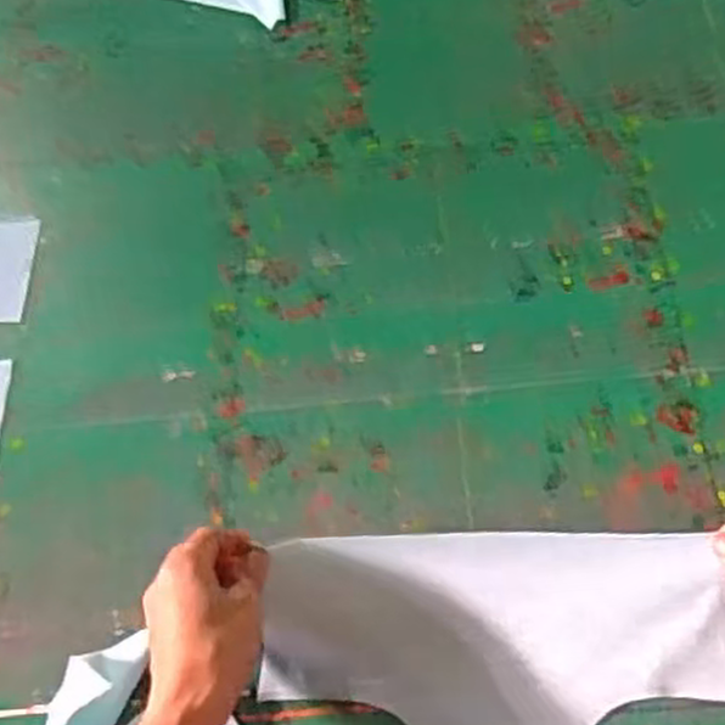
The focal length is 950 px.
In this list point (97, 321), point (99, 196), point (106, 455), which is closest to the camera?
point (106, 455)

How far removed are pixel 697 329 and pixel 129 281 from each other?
46.5 centimetres

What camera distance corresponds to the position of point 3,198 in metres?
0.908

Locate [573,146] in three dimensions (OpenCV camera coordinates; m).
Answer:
(0.187, -0.191, 0.842)

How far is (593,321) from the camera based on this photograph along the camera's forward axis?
0.736 meters

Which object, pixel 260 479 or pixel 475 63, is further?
pixel 475 63

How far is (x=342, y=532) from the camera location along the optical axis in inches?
25.68

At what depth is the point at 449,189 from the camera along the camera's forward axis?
836 mm

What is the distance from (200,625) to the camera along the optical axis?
52.2cm

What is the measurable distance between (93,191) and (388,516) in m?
0.438

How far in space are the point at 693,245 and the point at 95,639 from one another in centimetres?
54.1

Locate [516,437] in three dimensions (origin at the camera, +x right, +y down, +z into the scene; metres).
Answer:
(0.113, 0.055, 0.686)

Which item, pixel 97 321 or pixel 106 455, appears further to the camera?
pixel 97 321

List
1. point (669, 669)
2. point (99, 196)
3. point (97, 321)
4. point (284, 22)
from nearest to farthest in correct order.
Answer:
point (669, 669) < point (97, 321) < point (99, 196) < point (284, 22)

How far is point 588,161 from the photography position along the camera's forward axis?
2.723ft

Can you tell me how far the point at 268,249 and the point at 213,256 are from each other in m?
0.046

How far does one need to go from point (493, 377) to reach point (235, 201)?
293mm

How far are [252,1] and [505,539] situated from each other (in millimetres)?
666

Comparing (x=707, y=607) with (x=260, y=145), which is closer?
(x=707, y=607)

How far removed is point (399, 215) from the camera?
2.707ft

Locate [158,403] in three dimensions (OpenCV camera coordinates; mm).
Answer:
(-156, 32, 743)

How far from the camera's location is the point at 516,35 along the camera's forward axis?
92.6cm

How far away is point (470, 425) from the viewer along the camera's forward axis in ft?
2.282
